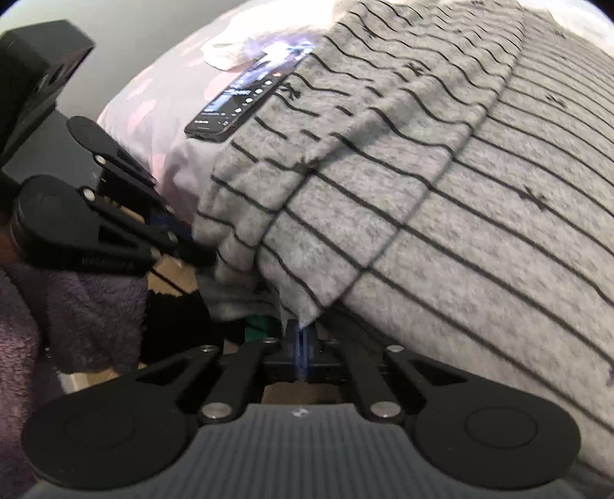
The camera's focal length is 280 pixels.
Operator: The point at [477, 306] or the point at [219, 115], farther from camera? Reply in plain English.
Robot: Farther: the point at [219, 115]
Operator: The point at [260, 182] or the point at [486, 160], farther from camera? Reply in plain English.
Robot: Farther: the point at [260, 182]
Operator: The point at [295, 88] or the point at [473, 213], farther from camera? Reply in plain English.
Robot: Farther: the point at [295, 88]
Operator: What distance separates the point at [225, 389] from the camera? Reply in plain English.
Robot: The point at [225, 389] sits about 0.064 m away.
